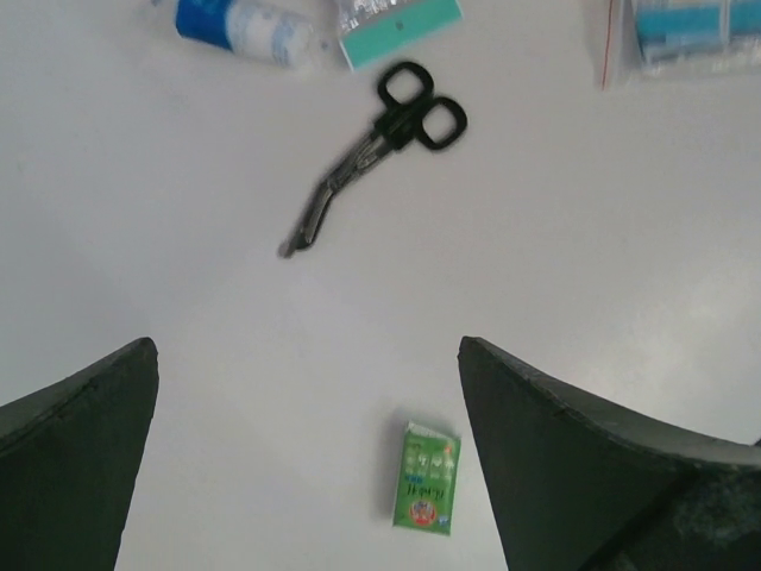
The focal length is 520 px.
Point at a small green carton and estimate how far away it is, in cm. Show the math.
Pixel: (425, 494)
Edge pixels: (421, 530), (434, 431)
Span in the image = sqrt((434 - 421)^2 + (530 - 431)^2) = 100 px
True span: about 5.7 cm
Distance = focal length * true span / span in the image = 520 * 5.7 / 100 = 29.6 cm
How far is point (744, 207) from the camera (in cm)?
29.9
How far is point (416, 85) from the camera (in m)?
0.321
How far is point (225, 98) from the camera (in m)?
0.336
